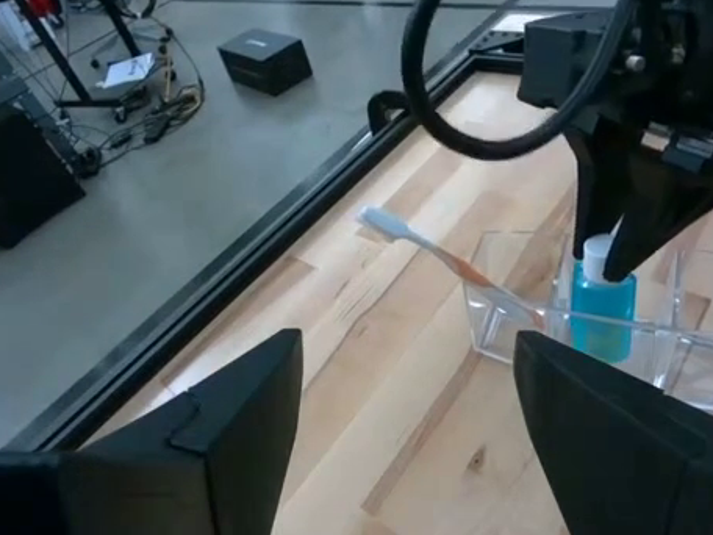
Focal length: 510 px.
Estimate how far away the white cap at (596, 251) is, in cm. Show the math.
Physical span ≈ 2.6 cm
Edges: (594, 280), (598, 235)
Span in pixels = √((598 − 594)² + (280 − 235)²) = 45 px
Distance = focal length × physical span / span in pixels = 510 × 2.6 / 45 = 29.5 cm
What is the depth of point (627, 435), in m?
0.068
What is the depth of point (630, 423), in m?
0.067
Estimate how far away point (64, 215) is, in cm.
249.6
